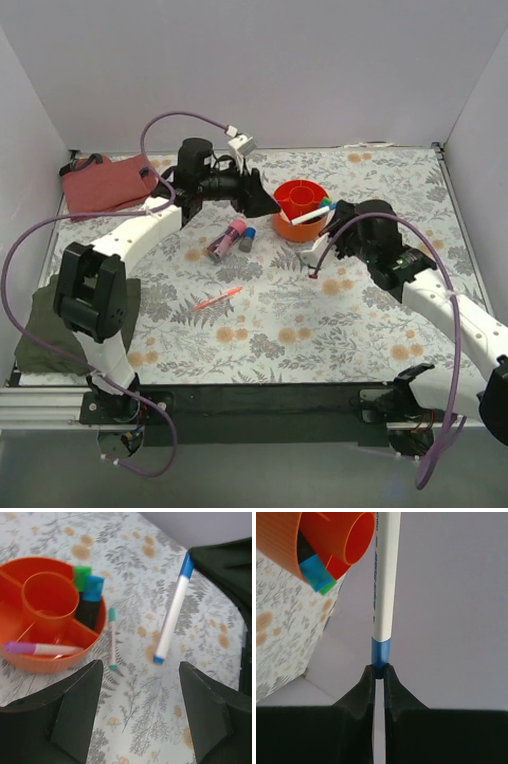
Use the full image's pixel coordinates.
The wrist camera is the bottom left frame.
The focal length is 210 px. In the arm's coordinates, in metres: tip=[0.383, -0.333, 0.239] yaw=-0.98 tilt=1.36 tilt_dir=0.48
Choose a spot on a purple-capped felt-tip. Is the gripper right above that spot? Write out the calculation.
Purple-capped felt-tip: at (42, 649)
Where the gripper would land: (79, 705)
Error right in the image ~ -0.068 m
Error up in the image ~ 0.047 m
Image right, in the arm's axes = (cos(yaw), sin(yaw)) = (cos(-0.98), sin(-0.98)) = (0.557, -0.830)
Image up, in the arm's axes = (-sin(yaw), cos(yaw)) = (0.830, 0.557)
Move = error right * image right + error up * image up = -0.068 * (0.557, -0.830) + 0.047 * (0.830, 0.557) = (0.001, 0.083) m
Goal = tip + move = (0.383, -0.333) + (0.001, 0.083) = (0.384, -0.250) m
Length of the move = sqrt(0.001**2 + 0.083**2) = 0.083 m
Lined up (within 0.02 m)? 0.083 >= 0.02, so no
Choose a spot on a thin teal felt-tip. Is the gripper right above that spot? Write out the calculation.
Thin teal felt-tip: at (113, 638)
Where the gripper would land: (79, 705)
Error right in the image ~ 0.042 m
Error up in the image ~ 0.121 m
Image right, in the arm's axes = (cos(yaw), sin(yaw)) = (cos(-0.98), sin(-0.98)) = (0.557, -0.830)
Image up, in the arm's axes = (-sin(yaw), cos(yaw)) = (0.830, 0.557)
Move = error right * image right + error up * image up = 0.042 * (0.557, -0.830) + 0.121 * (0.830, 0.557) = (0.124, 0.033) m
Goal = tip + move = (0.383, -0.333) + (0.124, 0.033) = (0.507, -0.300) m
Length of the move = sqrt(0.124**2 + 0.033**2) = 0.128 m
Lined up (within 0.02 m)? 0.128 >= 0.02, so no
